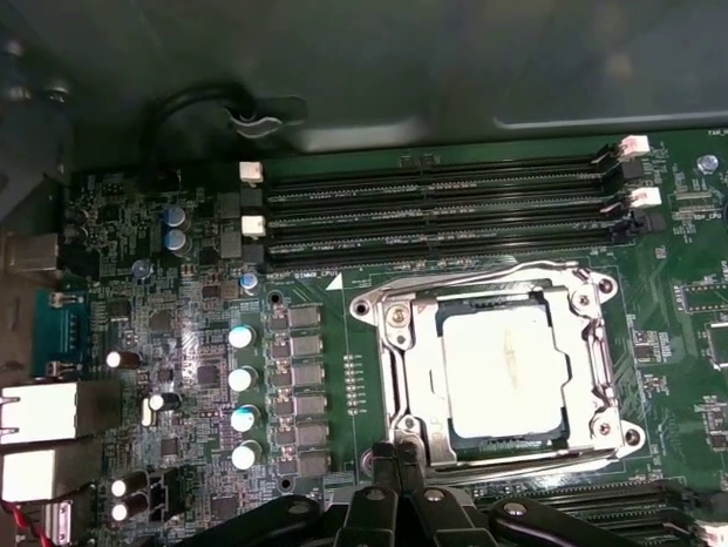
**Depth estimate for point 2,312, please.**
14.6 cm

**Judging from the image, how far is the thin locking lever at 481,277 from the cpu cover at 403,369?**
4.5 cm

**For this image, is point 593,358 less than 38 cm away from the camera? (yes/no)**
Yes

